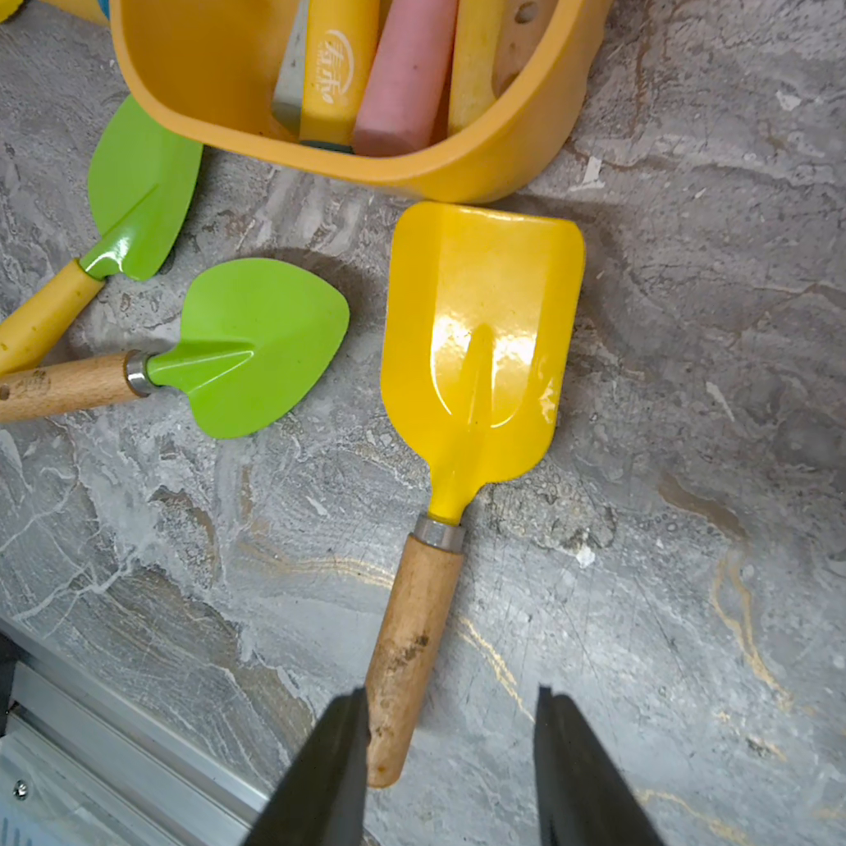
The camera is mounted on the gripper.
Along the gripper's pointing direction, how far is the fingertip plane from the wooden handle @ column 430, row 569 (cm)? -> Close to 8.7 centimeters.
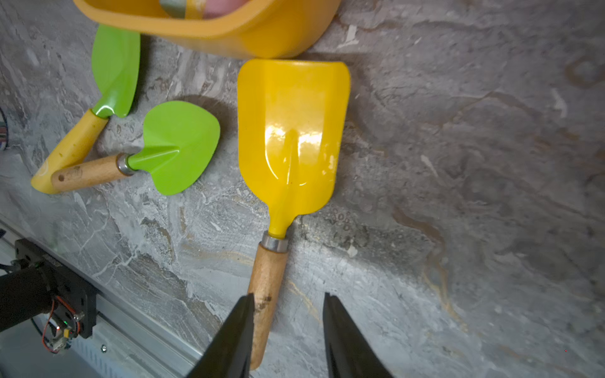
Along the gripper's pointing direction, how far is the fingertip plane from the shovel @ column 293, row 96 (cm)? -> Close to 7.0 centimeters.
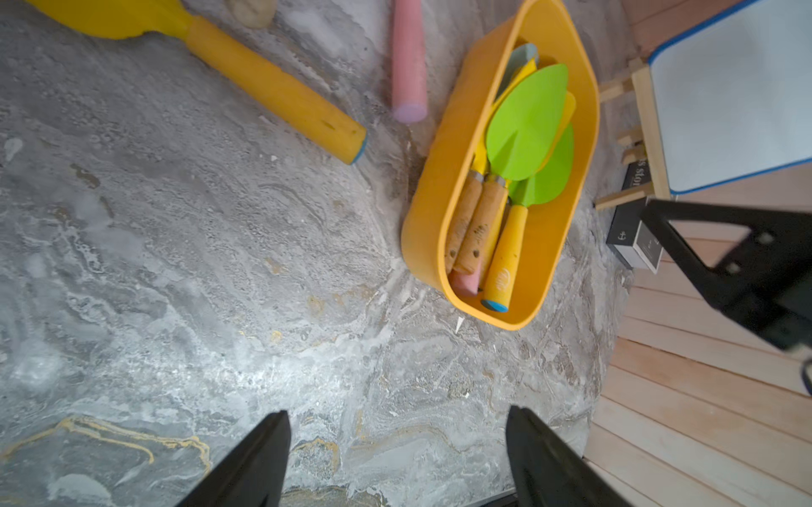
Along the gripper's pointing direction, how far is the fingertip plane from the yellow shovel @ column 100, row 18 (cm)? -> Close to 9.5 centimeters.
